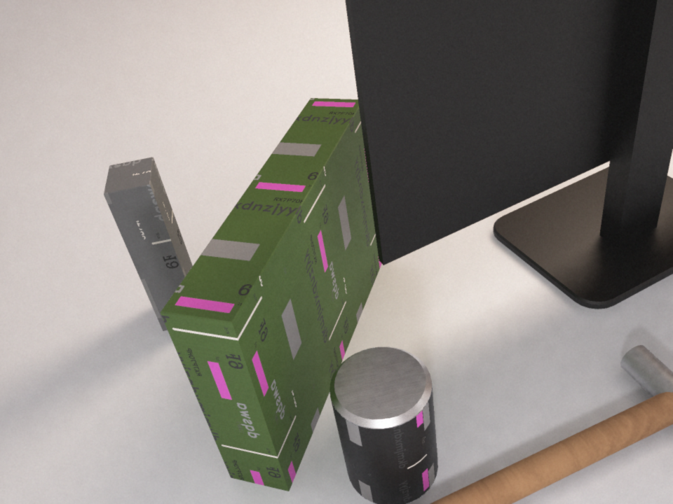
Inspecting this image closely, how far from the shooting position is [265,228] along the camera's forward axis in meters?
0.502

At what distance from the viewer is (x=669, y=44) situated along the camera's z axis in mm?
581

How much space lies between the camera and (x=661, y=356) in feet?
1.999

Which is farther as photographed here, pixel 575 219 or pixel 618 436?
pixel 575 219

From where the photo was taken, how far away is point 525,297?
27.08 inches

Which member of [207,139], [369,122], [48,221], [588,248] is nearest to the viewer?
[369,122]

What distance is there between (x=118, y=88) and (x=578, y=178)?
80.8cm

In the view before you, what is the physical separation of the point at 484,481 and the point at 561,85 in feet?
1.092

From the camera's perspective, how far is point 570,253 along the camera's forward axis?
0.713 metres

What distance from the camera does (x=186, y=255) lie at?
0.715m

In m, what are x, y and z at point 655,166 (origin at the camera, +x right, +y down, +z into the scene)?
(0.310, -0.083, 0.666)

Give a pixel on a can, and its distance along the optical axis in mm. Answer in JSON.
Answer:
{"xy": [386, 424], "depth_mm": 466}

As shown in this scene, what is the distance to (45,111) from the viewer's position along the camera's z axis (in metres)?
1.182

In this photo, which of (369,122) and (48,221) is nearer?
(369,122)

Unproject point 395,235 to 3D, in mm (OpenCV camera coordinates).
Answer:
(50, -14, 586)

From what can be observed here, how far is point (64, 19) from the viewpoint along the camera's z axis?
1.546 metres

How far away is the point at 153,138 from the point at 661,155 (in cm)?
71.9

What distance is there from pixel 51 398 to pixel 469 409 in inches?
15.84
